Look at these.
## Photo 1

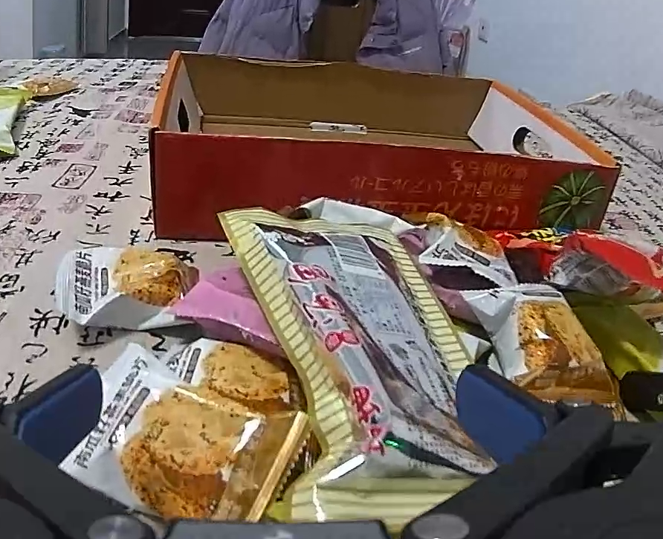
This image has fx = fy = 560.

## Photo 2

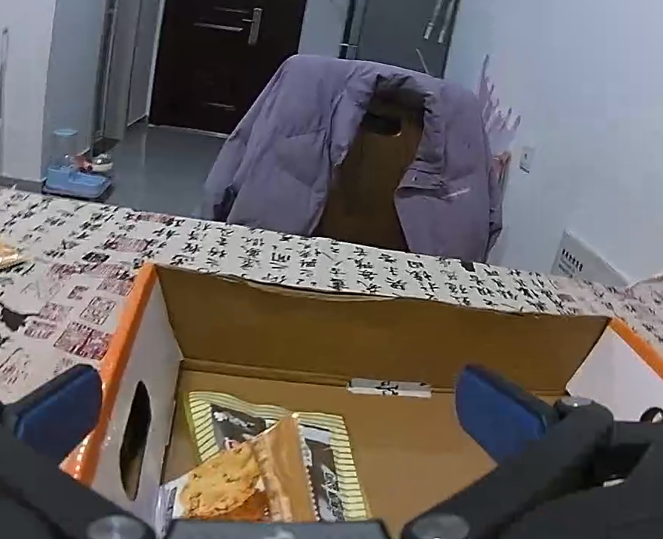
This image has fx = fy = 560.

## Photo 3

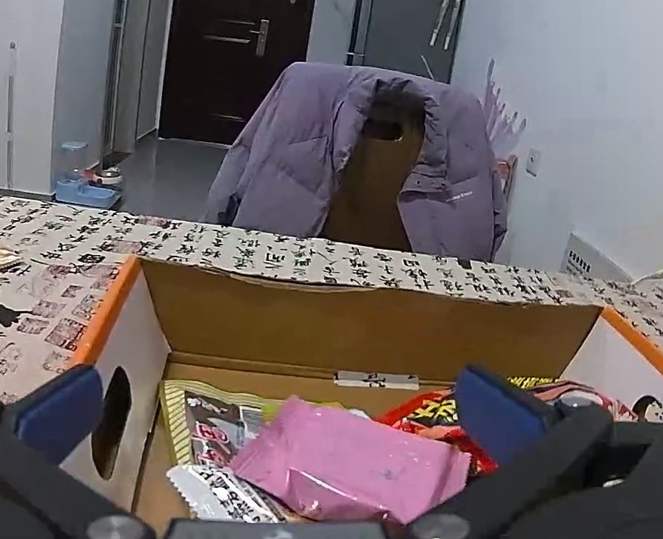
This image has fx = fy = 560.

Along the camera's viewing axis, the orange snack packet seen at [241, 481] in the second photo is 20.6 cm out.
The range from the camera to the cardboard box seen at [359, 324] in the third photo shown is 35.0 cm.
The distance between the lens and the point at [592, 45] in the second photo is 145.4 cm.
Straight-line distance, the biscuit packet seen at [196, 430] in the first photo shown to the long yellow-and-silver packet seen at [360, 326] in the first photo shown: 7.1 cm.
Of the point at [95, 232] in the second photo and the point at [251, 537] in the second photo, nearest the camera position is the point at [251, 537] in the second photo.
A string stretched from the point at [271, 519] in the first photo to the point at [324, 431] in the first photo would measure 3.6 cm.
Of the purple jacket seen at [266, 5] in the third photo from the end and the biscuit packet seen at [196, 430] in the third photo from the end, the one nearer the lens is the biscuit packet.
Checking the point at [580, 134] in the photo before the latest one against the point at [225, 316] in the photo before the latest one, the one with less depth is the point at [225, 316] in the photo before the latest one.
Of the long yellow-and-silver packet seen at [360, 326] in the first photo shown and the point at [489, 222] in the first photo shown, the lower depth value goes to the long yellow-and-silver packet seen at [360, 326] in the first photo shown.
